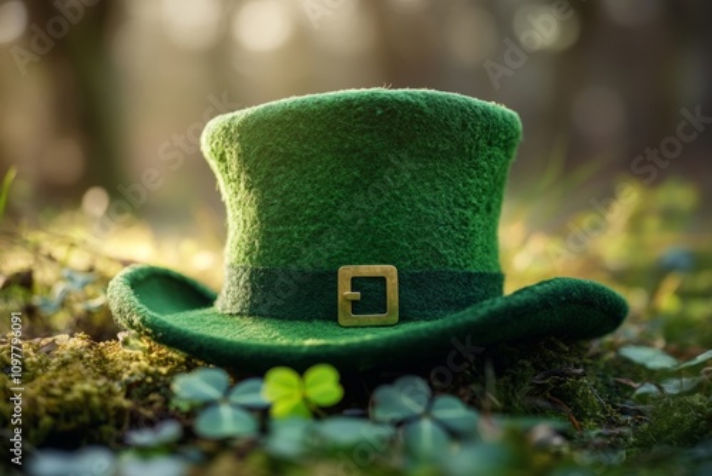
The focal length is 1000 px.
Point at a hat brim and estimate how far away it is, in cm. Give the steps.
Location: (352, 347)
Edge pixels: (117, 321), (621, 321)
Size in the image = 621 - 117 = 504 px
Physical size ~ 22.8 cm
Depth = focal length * physical size / size in the image = 1000 * 22.8 / 504 = 45.2 cm
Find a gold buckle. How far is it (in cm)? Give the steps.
Location: (356, 295)
Edge pixels: (339, 321), (396, 271)
Size in the image = sqrt((396 - 339)**2 + (321 - 271)**2) = 76 px
Physical size ~ 3.6 cm
Depth = focal length * physical size / size in the image = 1000 * 3.6 / 76 = 47.4 cm
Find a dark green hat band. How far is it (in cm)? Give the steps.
Location: (373, 292)
Edge pixels: (220, 295), (501, 292)
Size in the image = sqrt((501 - 220)**2 + (295 - 292)**2) = 281 px
Physical size ~ 13.8 cm
Depth = focal length * physical size / size in the image = 1000 * 13.8 / 281 = 49.1 cm
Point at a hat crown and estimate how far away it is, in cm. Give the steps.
Location: (359, 185)
Edge pixels: (225, 200), (507, 168)
Size in the image = sqrt((507 - 225)**2 + (200 - 168)**2) = 284 px
Physical size ~ 13.9 cm
Depth = focal length * physical size / size in the image = 1000 * 13.9 / 284 = 48.9 cm
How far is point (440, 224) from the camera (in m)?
0.49
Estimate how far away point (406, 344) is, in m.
0.43
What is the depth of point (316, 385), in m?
0.41
